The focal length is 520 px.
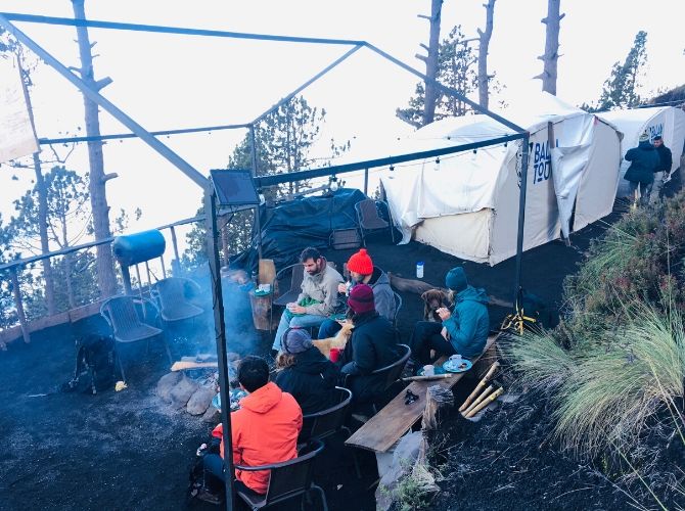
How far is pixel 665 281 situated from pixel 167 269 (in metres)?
7.01

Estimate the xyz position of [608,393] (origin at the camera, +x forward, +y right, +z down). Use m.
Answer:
(3.05, 1.57, 0.82)

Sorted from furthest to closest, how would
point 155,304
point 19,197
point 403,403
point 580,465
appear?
1. point 19,197
2. point 155,304
3. point 403,403
4. point 580,465

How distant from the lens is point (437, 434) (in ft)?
11.7

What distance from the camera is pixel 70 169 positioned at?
63.3 ft

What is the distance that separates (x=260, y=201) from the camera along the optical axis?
10.0 ft

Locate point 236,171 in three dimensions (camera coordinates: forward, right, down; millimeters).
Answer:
(3066, -627, -500)

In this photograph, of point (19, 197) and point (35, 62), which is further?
point (19, 197)

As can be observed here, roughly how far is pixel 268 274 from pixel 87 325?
2.82 m

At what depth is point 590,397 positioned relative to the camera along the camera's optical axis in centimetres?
309

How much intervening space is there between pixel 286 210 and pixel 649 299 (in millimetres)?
7124

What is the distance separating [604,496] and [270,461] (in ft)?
6.42

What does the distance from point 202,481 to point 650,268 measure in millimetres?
4193

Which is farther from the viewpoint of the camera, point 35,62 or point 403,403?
point 35,62

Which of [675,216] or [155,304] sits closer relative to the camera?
[675,216]

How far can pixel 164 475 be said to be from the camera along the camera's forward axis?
4414mm

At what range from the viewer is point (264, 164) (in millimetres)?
19141

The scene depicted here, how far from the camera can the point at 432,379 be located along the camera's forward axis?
4617mm

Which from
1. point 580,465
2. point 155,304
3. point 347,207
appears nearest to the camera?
point 580,465

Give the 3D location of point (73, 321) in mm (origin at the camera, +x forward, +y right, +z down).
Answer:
(7938, -4131, 1011)

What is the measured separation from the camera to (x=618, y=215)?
12750mm

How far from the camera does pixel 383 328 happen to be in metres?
4.53

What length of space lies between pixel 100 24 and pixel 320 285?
356 centimetres
